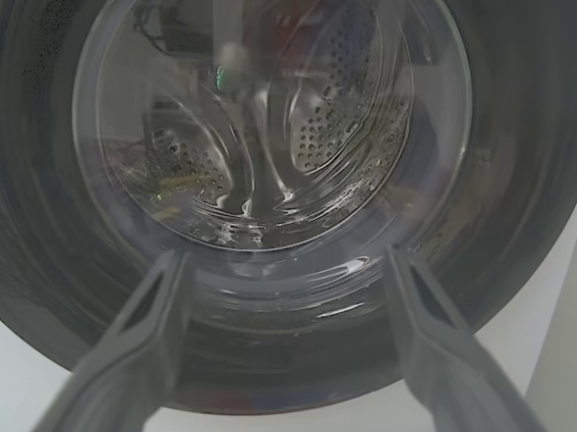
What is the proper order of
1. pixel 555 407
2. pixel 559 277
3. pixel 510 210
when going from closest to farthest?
1. pixel 510 210
2. pixel 559 277
3. pixel 555 407

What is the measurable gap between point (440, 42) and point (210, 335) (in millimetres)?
298

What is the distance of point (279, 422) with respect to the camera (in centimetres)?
50.6

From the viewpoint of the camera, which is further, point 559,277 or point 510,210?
point 559,277

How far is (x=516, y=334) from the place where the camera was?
0.515m

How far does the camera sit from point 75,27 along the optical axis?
31.5 cm

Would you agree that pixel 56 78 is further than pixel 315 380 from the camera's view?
No

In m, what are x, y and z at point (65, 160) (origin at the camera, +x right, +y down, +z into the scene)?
(-0.162, -0.040, 0.357)

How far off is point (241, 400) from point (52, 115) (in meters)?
0.275

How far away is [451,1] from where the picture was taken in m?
0.328

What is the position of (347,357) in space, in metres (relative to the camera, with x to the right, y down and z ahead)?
(0.052, 0.128, 0.431)

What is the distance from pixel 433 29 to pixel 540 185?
0.494ft

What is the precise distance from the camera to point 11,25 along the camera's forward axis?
29.0cm

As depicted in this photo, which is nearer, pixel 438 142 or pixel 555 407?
pixel 438 142

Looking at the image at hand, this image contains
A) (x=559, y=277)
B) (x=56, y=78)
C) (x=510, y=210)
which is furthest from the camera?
(x=559, y=277)

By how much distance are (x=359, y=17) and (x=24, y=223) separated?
0.929 ft

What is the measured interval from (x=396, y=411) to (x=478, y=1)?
0.425 meters

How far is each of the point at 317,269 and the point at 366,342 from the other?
0.264ft

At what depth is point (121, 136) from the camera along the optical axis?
0.375 m

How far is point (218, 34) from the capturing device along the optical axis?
1.174 ft

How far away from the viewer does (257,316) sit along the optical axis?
1.406ft

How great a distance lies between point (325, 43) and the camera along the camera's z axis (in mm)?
377

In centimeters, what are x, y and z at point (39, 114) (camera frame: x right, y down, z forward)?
(-16.7, -6.8, 33.1)
